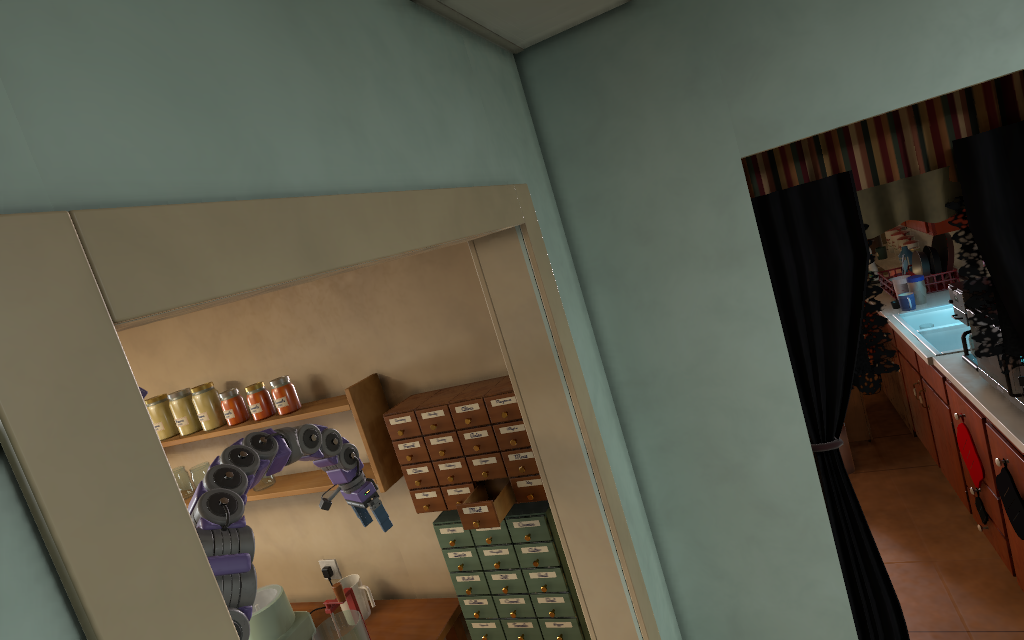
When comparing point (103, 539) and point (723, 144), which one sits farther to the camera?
point (723, 144)

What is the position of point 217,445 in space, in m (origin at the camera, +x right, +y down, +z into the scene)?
(-1.187, 0.506, 2.343)

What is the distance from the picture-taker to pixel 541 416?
1408mm

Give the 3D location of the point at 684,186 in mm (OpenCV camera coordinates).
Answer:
(440, -340, 1481)

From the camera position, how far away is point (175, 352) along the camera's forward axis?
90.68 inches

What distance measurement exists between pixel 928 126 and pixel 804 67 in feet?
1.34

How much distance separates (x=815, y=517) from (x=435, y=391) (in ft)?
3.78

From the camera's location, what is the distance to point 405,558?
83.70 inches

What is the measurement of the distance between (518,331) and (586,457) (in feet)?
1.12

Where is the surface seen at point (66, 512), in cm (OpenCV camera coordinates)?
(-29.9, 12.9, 39.1)

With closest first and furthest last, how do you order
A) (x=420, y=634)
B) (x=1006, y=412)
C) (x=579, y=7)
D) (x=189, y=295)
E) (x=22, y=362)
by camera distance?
(x=22, y=362) → (x=189, y=295) → (x=579, y=7) → (x=420, y=634) → (x=1006, y=412)

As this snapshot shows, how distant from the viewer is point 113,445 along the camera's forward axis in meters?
0.43

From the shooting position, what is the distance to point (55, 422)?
39.6 cm

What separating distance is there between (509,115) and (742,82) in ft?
1.83

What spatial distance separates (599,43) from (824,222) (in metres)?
0.75

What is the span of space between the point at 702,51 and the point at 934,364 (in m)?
2.18

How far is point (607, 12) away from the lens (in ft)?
4.76

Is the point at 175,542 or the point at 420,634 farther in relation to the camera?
the point at 420,634

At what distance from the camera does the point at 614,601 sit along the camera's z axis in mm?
1456

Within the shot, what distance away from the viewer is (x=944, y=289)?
3.65 meters

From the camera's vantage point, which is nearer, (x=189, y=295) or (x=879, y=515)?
(x=189, y=295)

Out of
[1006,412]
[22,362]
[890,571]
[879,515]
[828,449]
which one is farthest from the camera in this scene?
[879,515]

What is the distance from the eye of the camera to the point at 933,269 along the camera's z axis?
3.83 m
